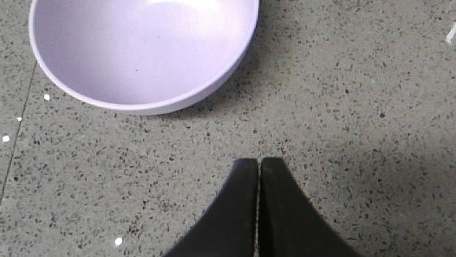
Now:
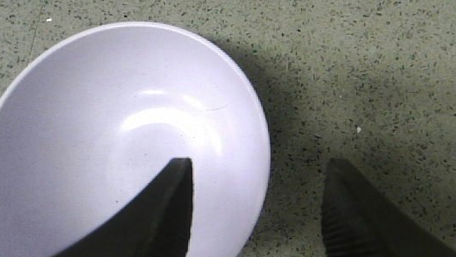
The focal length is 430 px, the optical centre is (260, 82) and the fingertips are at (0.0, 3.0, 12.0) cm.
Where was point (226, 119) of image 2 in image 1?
[228, 4]
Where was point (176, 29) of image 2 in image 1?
out of view
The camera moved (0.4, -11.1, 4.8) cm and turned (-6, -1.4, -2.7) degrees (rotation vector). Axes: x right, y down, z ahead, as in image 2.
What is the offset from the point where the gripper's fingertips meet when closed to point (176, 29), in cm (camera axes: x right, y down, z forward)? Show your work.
Same point in image 1: out of view, so can't triangulate
Depth by eye ≈ 21.4 cm
Right of the camera = (x - centre x) × depth / focal length = (176 - 260) × 21.4 / 430 = -4.2 cm
Down from the camera = (y - centre y) × depth / focal length = (29 - 82) × 21.4 / 430 = -2.6 cm
From the fingertips = (right, down, depth) - fingertips = (-4.2, -2.6, 21.4) - (0.0, 3.0, 12.0) = (-4.2, -5.6, 9.4) cm
Is that point where the fingertips would close? no
